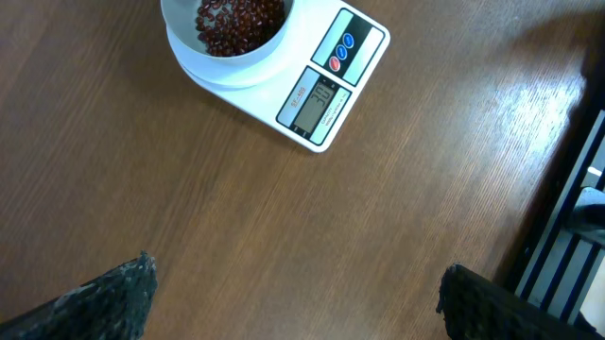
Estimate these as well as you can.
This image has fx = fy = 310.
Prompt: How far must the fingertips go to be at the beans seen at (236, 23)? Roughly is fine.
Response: 28 cm

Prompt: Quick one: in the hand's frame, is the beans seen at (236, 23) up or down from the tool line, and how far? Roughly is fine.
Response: up 7 cm

